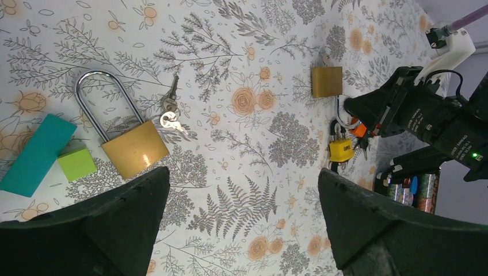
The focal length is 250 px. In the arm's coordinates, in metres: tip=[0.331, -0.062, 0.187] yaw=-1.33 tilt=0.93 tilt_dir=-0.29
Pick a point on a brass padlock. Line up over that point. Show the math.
Brass padlock: pixel (136, 149)
Where the gripper would land: (163, 144)
Gap right in the picture: about -0.029 m
Gap up in the picture: about -0.004 m
Picture right, in the arm's axes = (cos(yaw), sin(yaw)) = (cos(-1.33), sin(-1.33)) = (0.238, -0.971)
Picture up, in the arm's axes = (-sin(yaw), cos(yaw)) = (0.971, 0.238)
Move = gap right * picture right + gap up * picture up = -0.029 * (0.238, -0.971) + (-0.004) * (0.971, 0.238) = (-0.011, 0.027) m
New position = tip + move = (0.331, -0.062) + (-0.011, 0.027) = (0.320, -0.035) m
Distance to move = sqrt((-0.011)^2 + 0.027^2) = 0.029 m
Already lined up (within 0.02 m)? 0.029 >= 0.02, so no
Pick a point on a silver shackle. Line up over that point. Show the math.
Silver shackle: pixel (94, 72)
Where the gripper would land: (163, 144)
Gap right in the picture: about -0.064 m
Gap up in the picture: about 0.075 m
Picture right, in the arm's axes = (cos(yaw), sin(yaw)) = (cos(-1.33), sin(-1.33)) = (0.238, -0.971)
Picture up, in the arm's axes = (-sin(yaw), cos(yaw)) = (0.971, 0.238)
Move = gap right * picture right + gap up * picture up = -0.064 * (0.238, -0.971) + 0.075 * (0.971, 0.238) = (0.058, 0.080) m
New position = tip + move = (0.331, -0.062) + (0.058, 0.080) = (0.389, 0.018) m
Distance to move = sqrt(0.058^2 + 0.080^2) = 0.099 m
Already lined up (within 0.02 m)? 0.099 >= 0.02, so no
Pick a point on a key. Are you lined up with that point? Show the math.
Key: pixel (170, 106)
Where the gripper would land: (163, 144)
Gap right in the picture: about 0.013 m
Gap up in the picture: about 0.043 m
Picture right, in the arm's axes = (cos(yaw), sin(yaw)) = (cos(-1.33), sin(-1.33)) = (0.238, -0.971)
Picture up, in the arm's axes = (-sin(yaw), cos(yaw)) = (0.971, 0.238)
Move = gap right * picture right + gap up * picture up = 0.013 * (0.238, -0.971) + 0.043 * (0.971, 0.238) = (0.045, -0.002) m
New position = tip + move = (0.331, -0.062) + (0.045, -0.002) = (0.376, -0.064) m
Distance to move = sqrt(0.045^2 + (-0.002)^2) = 0.045 m
Lined up (within 0.02 m)? 0.045 >= 0.02, so no
